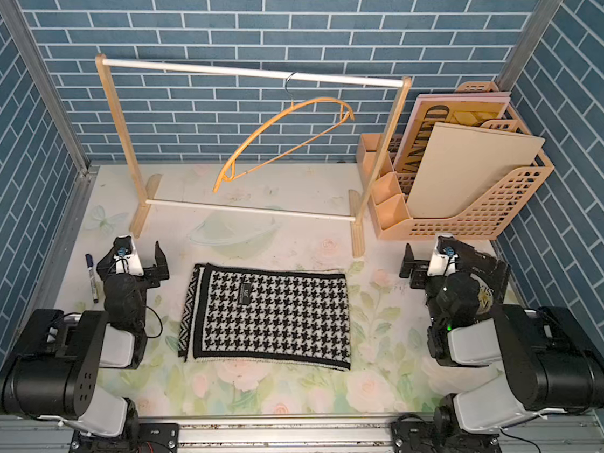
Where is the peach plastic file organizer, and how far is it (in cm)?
(464, 173), 95.6 cm
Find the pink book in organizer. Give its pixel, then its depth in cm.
(429, 110), 97.2 cm
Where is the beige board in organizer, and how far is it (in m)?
(464, 159), 0.938 m
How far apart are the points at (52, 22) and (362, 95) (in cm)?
79.7
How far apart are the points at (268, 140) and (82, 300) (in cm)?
67.4
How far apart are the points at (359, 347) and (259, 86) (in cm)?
69.4
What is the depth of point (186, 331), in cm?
88.1
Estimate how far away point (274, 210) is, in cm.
112.3
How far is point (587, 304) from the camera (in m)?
0.80
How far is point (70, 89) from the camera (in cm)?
106.9
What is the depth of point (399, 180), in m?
1.10
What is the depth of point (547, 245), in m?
0.91
